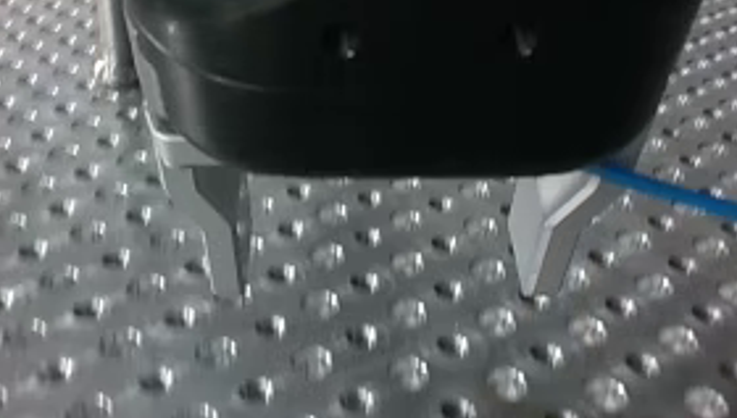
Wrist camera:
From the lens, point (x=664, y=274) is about 204 mm away.
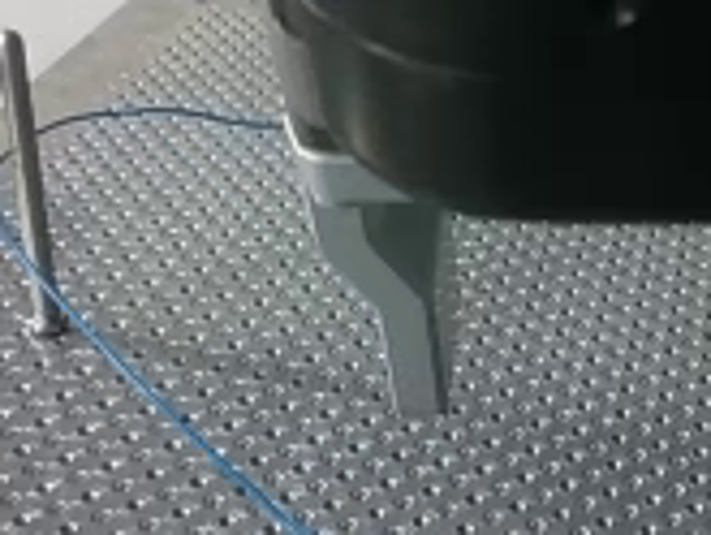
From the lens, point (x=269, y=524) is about 575 mm away.
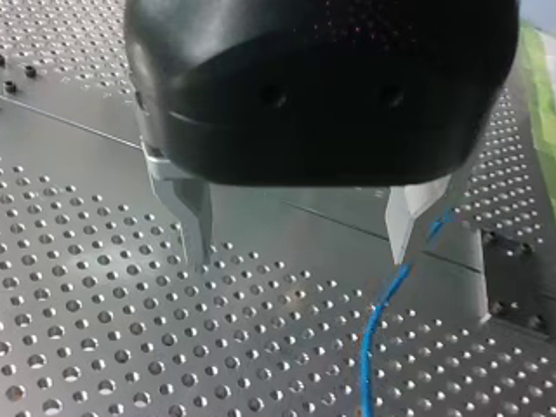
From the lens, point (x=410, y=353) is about 352 mm away.
